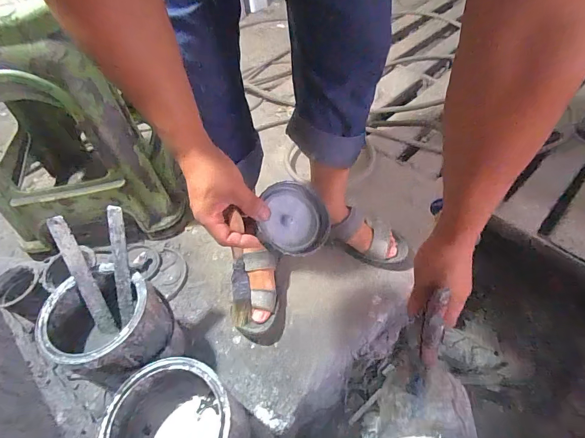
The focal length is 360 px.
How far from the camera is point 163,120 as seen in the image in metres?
0.378

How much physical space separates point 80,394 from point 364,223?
0.658m

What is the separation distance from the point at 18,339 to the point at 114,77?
67.3 centimetres

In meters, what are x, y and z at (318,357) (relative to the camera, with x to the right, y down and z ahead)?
(0.051, 0.269, 0.690)

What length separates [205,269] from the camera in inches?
32.60

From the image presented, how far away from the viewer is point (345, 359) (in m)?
0.713

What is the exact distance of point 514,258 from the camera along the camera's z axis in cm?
93.8

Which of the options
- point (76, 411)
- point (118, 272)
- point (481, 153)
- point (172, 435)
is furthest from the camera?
point (76, 411)

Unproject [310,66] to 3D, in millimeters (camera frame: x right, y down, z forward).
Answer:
(31, -261, 609)

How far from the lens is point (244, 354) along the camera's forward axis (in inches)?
27.56

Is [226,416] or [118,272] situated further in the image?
[118,272]

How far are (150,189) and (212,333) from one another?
1.159 ft

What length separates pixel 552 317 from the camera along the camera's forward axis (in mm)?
843

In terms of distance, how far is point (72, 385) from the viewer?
0.680m

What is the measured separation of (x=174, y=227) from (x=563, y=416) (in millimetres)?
933

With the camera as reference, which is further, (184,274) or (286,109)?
(286,109)

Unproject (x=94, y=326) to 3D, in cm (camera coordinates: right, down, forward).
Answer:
(-34.4, 18.7, 61.8)

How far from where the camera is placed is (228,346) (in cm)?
71.1

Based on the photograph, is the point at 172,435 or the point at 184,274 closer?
the point at 172,435

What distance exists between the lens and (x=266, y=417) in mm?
626

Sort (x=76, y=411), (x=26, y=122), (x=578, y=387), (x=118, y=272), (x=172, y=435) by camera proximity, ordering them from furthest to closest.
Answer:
(x=26, y=122)
(x=578, y=387)
(x=76, y=411)
(x=118, y=272)
(x=172, y=435)

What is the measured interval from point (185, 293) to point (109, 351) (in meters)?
0.295

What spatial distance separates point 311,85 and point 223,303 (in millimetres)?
478
